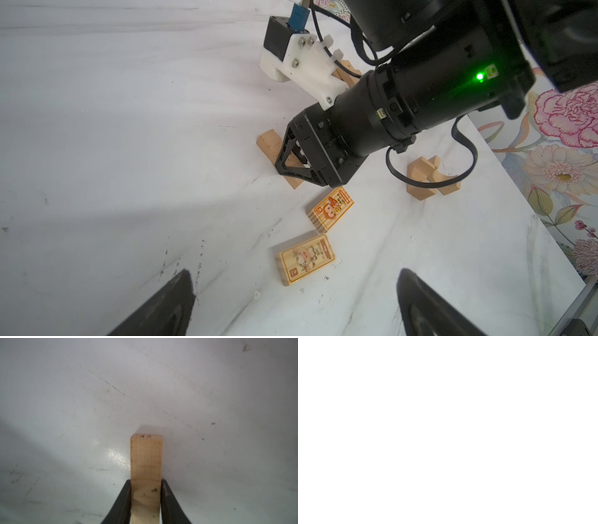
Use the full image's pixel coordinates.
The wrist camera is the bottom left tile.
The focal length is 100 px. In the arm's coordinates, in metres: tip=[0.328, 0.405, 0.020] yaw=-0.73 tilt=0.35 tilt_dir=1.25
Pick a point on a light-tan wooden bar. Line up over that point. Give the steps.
Light-tan wooden bar: pixel (146, 460)
Where the gripper would land: (144, 485)
Gap right in the picture ≈ 0.003 m
Gap up in the picture ≈ 0.028 m
Picture right, in the arm's axes = (cos(yaw), sin(yaw)) = (cos(-0.73), sin(-0.73)) = (0.745, -0.667)
Picture up, in the arm's axes = (-sin(yaw), cos(yaw)) = (0.667, 0.745)
Move = gap right × picture right + gap up × picture up = 0.003 × (0.745, -0.667) + 0.028 × (0.667, 0.745) = (0.021, 0.019) m
New position = tip + move = (0.328, 0.405) + (0.021, 0.019) = (0.349, 0.424) m
Length of the move = √(0.021² + 0.019²) = 0.028 m
Lined up already (within 0.02 m)? 0.028 ≥ 0.02, so no
